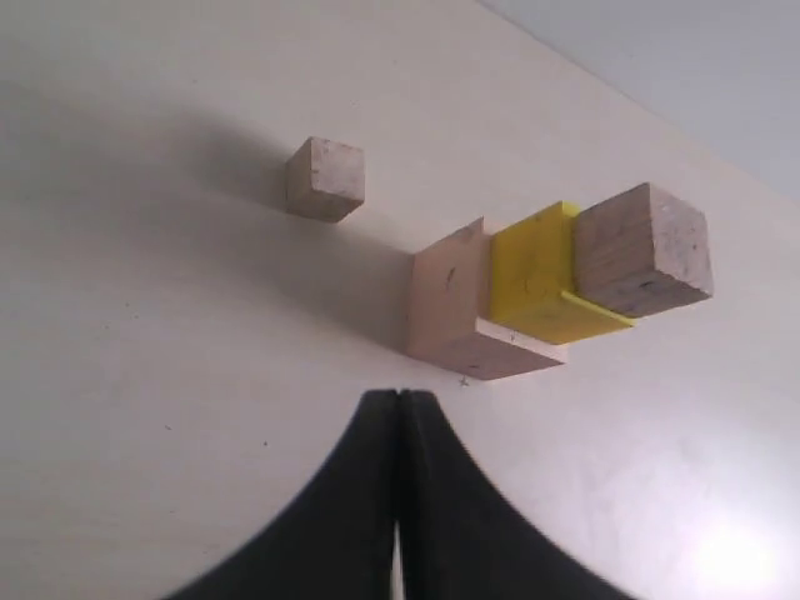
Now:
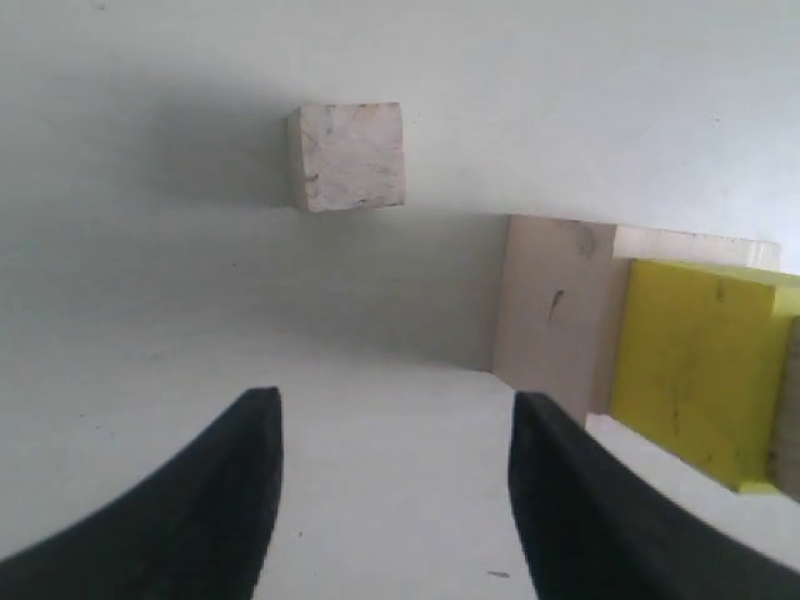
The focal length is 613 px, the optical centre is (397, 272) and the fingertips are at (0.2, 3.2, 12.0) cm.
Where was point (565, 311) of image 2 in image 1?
[456, 277]
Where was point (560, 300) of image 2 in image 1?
[453, 274]
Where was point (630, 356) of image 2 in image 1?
[497, 279]
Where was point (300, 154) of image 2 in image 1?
[309, 158]
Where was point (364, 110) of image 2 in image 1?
[344, 148]
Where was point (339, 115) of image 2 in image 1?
[331, 145]
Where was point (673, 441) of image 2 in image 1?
[526, 298]
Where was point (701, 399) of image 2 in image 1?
[537, 270]
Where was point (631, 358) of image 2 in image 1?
[498, 280]
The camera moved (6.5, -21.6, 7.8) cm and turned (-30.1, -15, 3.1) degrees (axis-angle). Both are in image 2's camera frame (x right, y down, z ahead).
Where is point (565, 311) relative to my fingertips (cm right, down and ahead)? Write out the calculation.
Same point in image 1: (456, 277)
Lens distortion: small
With the camera's turn undone = (456, 277) rotated by (30.1, 15, -3.1) degrees = (644, -101)
Parallax in y = -101 - 311 = -412 px
Pixels from centre = -101 - 272 = -373 px
Depth = (focal length × move down - pixels from centre × move ahead) / parallax = (613 × (-21.6) - (-373) × 7.8) / (-412) = (-13240.8 - (-2909.4)) / (-412) = -10331.4 / (-412) = 25.1 cm
Right of the camera = (x - centre x) × depth / focal length = (565 - 397) × 25.1 / 613 = 6.9 cm
Down from the camera = (y - centre y) × depth / focal length = (311 - 272) × 25.1 / 613 = 1.6 cm
Offset = (right, down, depth) - fingertips = (6.9, 1.6, 25.1) - (0.2, 3.2, 12.0) = (6.7, -1.6, 13.1) cm
Between the fingers? no
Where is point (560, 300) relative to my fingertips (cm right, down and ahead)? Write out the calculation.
Same point in image 1: (453, 274)
Lens distortion: small
With the camera's turn undone = (453, 274) rotated by (30.1, 15, -3.1) degrees = (640, -105)
Parallax in y = -105 - 300 = -405 px
Pixels from centre = -105 - 272 = -377 px
Depth = (focal length × move down - pixels from centre × move ahead) / parallax = (613 × (-21.6) - (-377) × 7.8) / (-405) = (-13240.8 - (-2940.6)) / (-405) = -10300.2 / (-405) = 25.4 cm
Right of the camera = (x - centre x) × depth / focal length = (560 - 397) × 25.4 / 613 = 6.8 cm
Down from the camera = (y - centre y) × depth / focal length = (300 - 272) × 25.4 / 613 = 1.2 cm
Offset = (right, down, depth) - fingertips = (6.8, 1.2, 25.4) - (0.2, 3.2, 12.0) = (6.6, -2.0, 13.4) cm
Between the fingers? no
